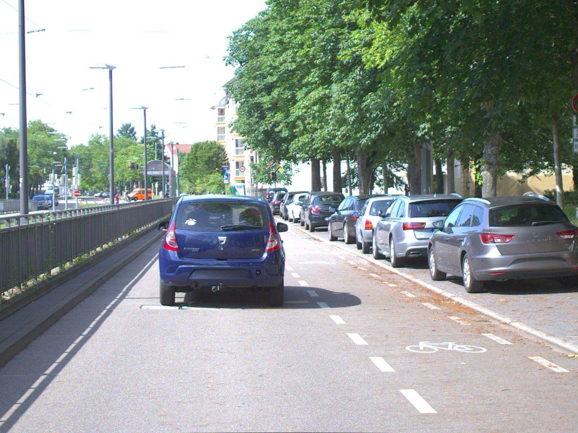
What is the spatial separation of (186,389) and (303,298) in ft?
27.9

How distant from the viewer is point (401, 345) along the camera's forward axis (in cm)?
1265

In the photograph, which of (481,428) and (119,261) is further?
(119,261)

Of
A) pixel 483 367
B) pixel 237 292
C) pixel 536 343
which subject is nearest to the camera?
pixel 483 367

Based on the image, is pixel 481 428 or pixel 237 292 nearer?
pixel 481 428

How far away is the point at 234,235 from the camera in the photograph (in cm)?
1582

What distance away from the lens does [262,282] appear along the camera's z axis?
1585cm

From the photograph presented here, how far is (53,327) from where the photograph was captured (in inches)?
527

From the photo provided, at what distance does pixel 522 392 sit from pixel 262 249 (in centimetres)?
675

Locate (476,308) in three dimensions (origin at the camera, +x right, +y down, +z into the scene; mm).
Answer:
(2551, 1251, 16885)

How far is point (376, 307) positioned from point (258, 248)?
197cm

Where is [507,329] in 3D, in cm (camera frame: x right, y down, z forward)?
(253, 131, 1435)

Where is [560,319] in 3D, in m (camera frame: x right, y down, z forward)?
(3.27, 1.24, 14.98)

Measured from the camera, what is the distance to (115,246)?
27.0 metres

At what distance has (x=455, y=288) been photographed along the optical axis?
19981 mm

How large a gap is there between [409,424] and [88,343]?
4.98 m

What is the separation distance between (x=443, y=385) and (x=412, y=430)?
1.89 metres

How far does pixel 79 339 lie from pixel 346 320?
3634 mm

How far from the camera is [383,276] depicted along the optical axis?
22997 millimetres

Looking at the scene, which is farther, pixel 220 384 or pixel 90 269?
pixel 90 269

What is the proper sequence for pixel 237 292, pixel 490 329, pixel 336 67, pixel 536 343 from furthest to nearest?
1. pixel 336 67
2. pixel 237 292
3. pixel 490 329
4. pixel 536 343

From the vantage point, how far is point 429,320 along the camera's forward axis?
49.8 ft

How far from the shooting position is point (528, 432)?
8148mm
